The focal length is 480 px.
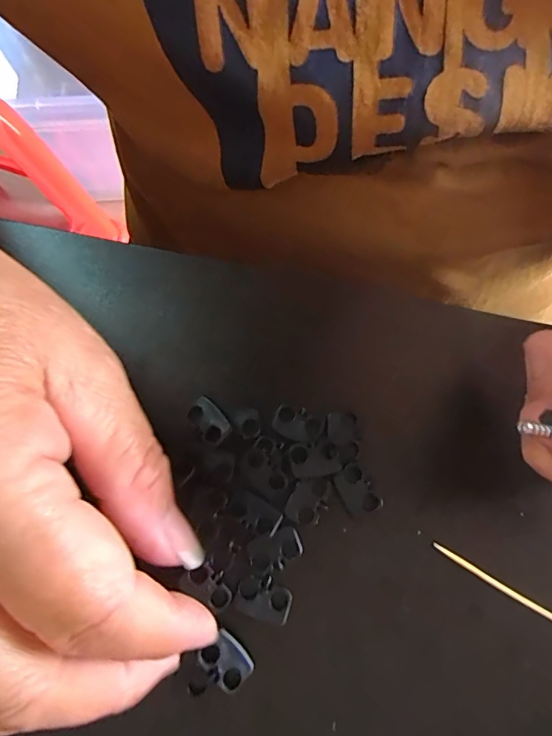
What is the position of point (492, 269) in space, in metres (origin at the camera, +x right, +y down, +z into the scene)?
(0.099, -0.045, 0.219)

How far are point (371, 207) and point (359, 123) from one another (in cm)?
4.7

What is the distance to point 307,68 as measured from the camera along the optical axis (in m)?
0.150

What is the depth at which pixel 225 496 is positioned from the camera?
159mm

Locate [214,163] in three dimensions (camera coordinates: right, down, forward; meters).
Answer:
(-0.025, -0.085, 0.198)

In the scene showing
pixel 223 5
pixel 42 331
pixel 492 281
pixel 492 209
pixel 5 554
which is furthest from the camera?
pixel 492 281

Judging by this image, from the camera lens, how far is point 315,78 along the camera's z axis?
15.2 centimetres

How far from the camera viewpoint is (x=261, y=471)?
0.524ft

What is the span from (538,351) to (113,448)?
122mm

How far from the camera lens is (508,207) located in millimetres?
202

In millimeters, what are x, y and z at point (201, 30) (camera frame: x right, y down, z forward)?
(-23, -102, 145)

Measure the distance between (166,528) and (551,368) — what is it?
115 mm

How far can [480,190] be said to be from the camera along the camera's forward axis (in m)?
0.196

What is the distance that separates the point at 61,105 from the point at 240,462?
34.14 inches

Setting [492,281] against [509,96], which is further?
[492,281]

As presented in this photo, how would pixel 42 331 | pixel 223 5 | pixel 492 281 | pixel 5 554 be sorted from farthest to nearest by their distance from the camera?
pixel 492 281 → pixel 223 5 → pixel 42 331 → pixel 5 554

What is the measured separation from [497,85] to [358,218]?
0.069 m

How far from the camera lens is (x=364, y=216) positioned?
0.204m

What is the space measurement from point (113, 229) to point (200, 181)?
90.7cm

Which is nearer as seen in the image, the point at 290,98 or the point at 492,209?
the point at 290,98

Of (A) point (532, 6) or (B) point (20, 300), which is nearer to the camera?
(B) point (20, 300)

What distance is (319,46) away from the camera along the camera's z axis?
0.149 m

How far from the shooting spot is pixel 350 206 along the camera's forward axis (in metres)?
0.203
